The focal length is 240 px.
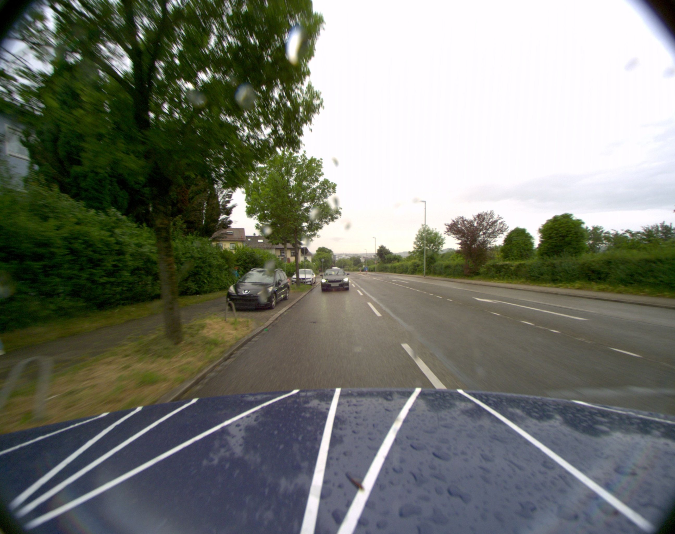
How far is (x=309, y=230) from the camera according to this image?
54.2ft

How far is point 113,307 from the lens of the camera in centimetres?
825

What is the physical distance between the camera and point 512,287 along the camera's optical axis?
15.5 m

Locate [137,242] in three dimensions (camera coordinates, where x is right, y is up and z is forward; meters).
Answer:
(-7.11, 0.95, 8.36)

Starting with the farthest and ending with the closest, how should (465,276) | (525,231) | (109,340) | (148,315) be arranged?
(465,276) > (525,231) > (148,315) > (109,340)

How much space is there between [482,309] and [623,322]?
10.7 ft

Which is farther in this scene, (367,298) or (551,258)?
(551,258)

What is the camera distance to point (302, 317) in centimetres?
826

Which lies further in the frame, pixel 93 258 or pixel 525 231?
pixel 525 231

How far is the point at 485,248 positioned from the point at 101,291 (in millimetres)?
29287

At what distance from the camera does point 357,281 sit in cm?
2440

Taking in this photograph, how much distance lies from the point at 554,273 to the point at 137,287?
2215 centimetres

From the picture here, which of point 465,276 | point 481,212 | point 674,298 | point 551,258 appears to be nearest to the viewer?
point 674,298

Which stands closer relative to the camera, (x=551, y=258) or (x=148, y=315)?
(x=148, y=315)

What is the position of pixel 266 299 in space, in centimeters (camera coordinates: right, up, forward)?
(-258, -106, 850)

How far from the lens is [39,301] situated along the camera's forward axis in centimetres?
586

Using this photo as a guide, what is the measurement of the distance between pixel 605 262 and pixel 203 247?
20352 mm

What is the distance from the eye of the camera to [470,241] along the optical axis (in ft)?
79.9

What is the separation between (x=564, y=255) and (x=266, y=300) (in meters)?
18.9

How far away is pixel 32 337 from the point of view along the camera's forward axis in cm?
536

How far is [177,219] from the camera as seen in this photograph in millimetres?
11176

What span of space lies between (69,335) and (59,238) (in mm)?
2355

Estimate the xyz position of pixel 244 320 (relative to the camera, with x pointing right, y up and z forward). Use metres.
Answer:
(-3.08, -1.65, 7.78)
